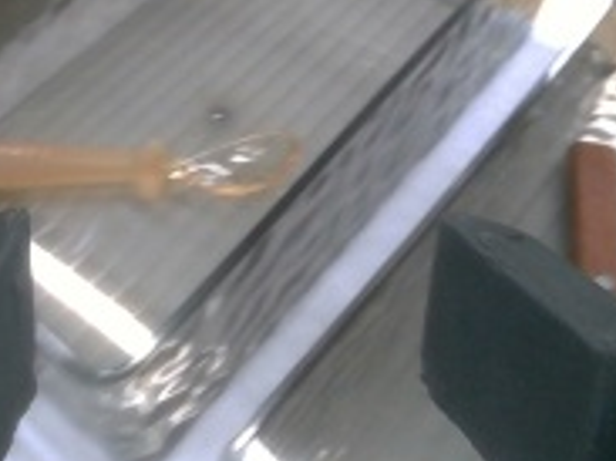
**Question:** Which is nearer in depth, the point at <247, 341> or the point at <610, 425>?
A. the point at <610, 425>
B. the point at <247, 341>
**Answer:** A

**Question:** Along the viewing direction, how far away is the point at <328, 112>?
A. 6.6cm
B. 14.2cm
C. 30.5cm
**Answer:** C

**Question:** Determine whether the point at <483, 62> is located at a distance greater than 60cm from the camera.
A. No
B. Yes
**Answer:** A

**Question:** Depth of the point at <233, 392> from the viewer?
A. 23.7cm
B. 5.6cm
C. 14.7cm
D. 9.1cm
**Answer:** A

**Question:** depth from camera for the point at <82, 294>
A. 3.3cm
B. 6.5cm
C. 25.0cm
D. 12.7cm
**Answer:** C

